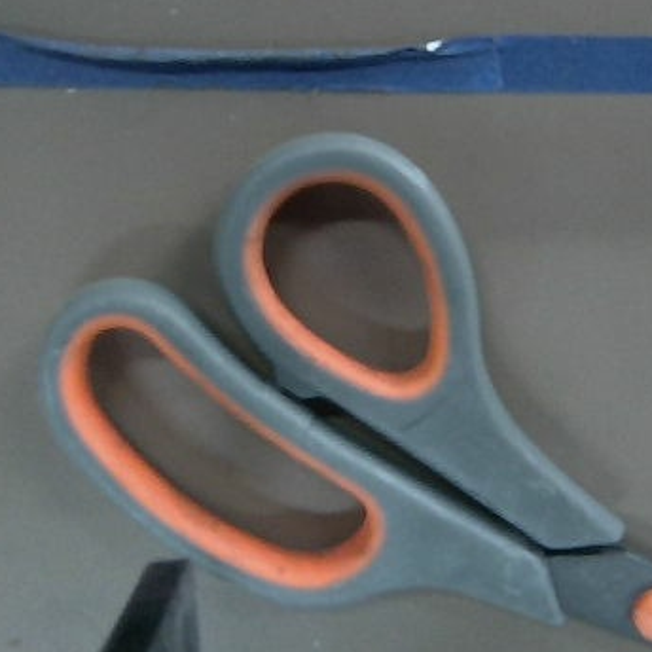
Question: State the up/down offset of the handle at <416, 539> from the gripper's pointing line in the gripper's frame.
Answer: About 0.4 inches up.

Question: Guess how far the handle at <416, 539> is from the lens.
Answer: Approximately 6.2 inches.

